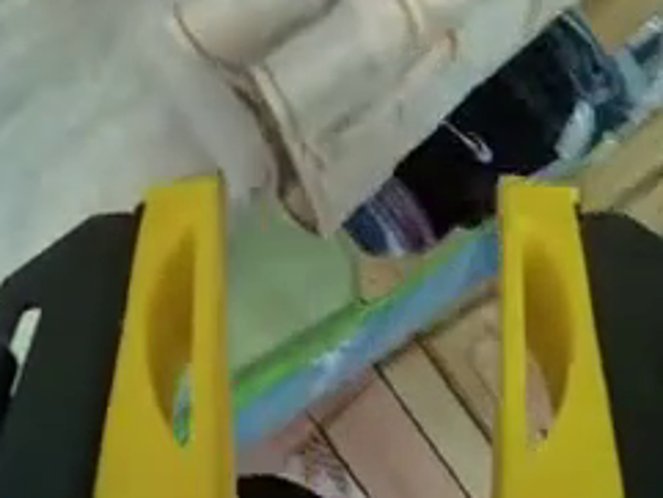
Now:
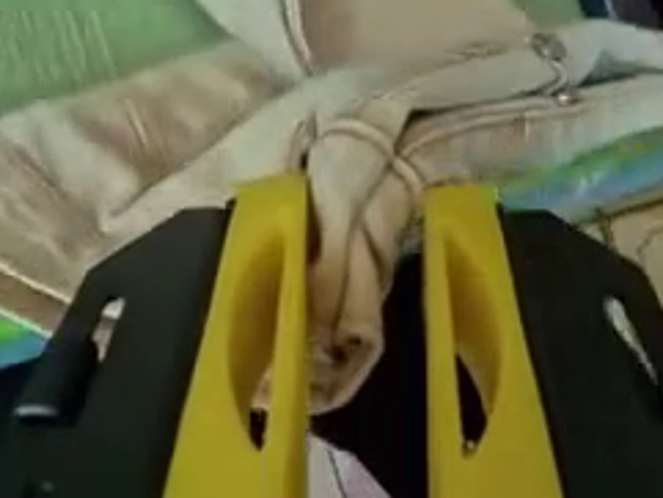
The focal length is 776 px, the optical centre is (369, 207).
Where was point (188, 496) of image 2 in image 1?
moved
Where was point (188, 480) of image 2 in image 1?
moved
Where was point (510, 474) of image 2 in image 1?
moved
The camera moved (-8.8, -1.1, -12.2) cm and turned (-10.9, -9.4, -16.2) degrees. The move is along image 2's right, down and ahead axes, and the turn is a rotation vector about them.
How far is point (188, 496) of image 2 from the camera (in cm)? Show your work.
Same point in image 1: it moved, so can't triangulate
Estimated depth ≈ 7.4 cm
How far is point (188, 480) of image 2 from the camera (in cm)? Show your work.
Same point in image 1: it moved, so can't triangulate
Estimated depth ≈ 7.6 cm
